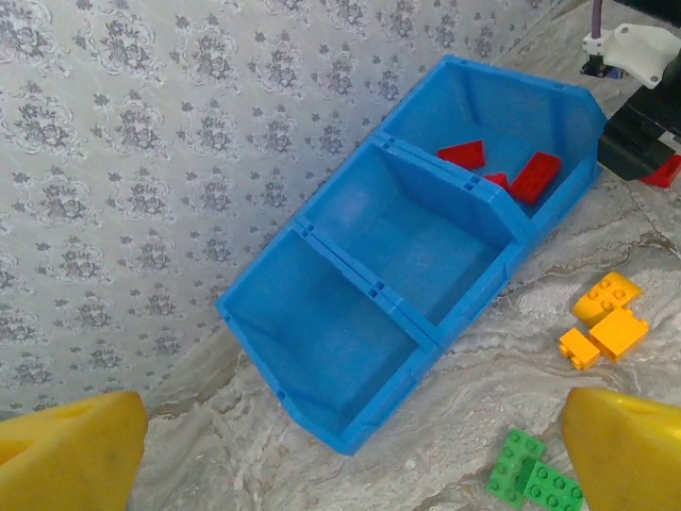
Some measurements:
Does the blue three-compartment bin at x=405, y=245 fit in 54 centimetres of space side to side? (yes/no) yes
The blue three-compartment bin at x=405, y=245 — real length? 17.9 inches
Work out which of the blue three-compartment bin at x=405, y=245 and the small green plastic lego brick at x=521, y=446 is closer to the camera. the small green plastic lego brick
